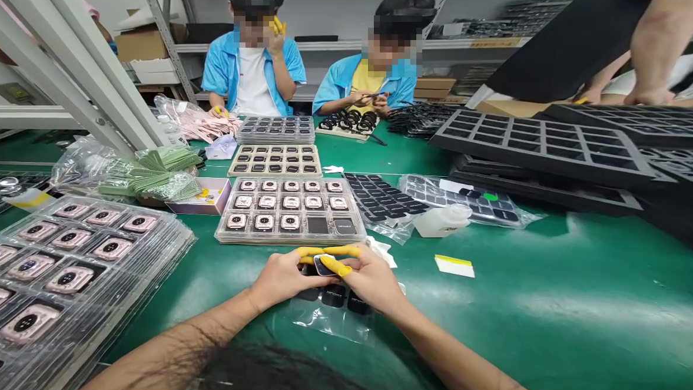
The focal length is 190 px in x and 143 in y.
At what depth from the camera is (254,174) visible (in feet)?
1.704

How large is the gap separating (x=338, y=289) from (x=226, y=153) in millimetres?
618

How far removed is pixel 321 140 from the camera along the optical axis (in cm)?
79.0

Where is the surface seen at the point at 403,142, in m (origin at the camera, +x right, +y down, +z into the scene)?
(0.206, -0.277, 0.891)

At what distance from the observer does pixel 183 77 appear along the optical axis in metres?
1.269

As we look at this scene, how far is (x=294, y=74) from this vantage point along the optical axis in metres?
0.956

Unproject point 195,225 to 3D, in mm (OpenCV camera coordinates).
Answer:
(-351, 97, 358)

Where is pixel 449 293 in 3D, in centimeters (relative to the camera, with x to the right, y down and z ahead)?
(17.1, 23.2, 41.3)

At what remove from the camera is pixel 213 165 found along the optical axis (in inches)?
21.29

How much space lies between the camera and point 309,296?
0.318m

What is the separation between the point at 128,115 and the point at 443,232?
81.8 cm

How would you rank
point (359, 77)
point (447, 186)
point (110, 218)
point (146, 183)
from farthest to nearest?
point (359, 77)
point (447, 186)
point (146, 183)
point (110, 218)

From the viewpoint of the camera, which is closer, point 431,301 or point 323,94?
point 431,301

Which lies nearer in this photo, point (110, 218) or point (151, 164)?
point (110, 218)

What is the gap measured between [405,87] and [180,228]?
1265 mm

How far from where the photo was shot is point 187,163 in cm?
38.3

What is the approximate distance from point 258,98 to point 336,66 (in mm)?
428

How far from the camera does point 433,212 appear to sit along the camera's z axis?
47.0 cm

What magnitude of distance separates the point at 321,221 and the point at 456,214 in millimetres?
254

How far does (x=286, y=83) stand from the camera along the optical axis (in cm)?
94.4

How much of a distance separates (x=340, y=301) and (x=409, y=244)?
0.219 m

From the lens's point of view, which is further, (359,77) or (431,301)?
(359,77)

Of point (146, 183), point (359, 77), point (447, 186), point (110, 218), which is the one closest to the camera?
point (110, 218)
